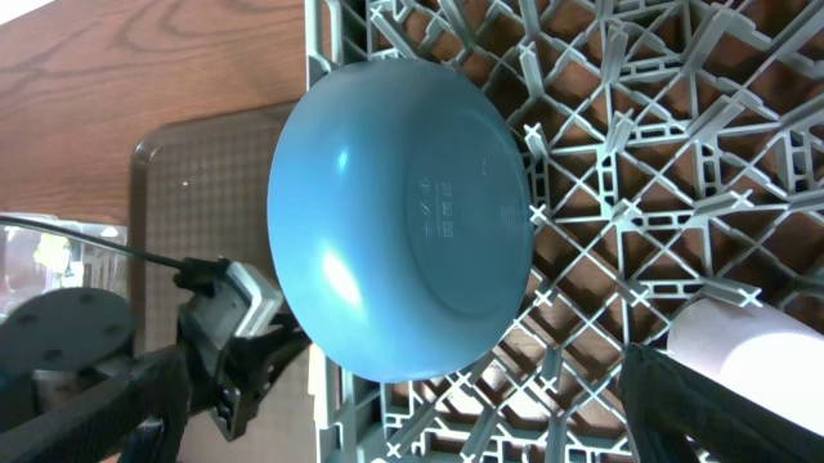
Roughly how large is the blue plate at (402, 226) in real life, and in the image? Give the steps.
Physical size ~ 16.9 cm
Edges: (382, 60), (417, 379)
Apparent size = sqrt((417 - 382)**2 + (379 - 60)**2) = 321 px
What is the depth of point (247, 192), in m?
0.462
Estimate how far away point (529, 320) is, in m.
0.347
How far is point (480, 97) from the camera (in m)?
0.257
